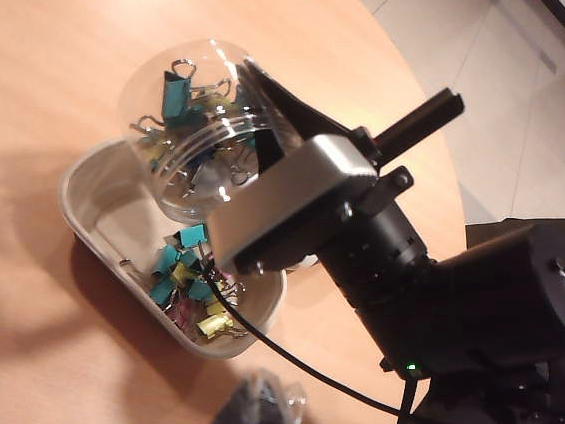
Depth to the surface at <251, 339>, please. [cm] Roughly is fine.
Somewhere near 34cm.
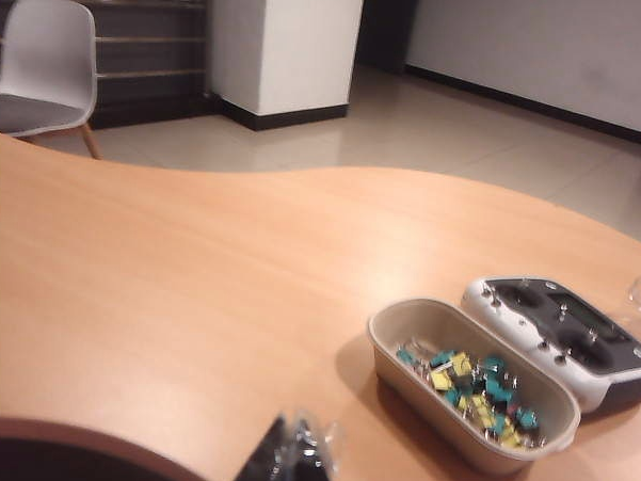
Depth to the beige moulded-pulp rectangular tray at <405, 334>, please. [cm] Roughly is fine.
Somewhere near 49cm.
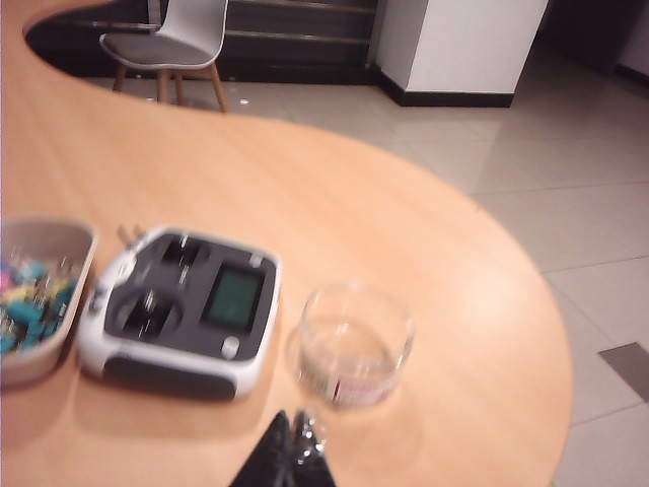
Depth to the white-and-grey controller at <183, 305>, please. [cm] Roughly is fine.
Somewhere near 39cm.
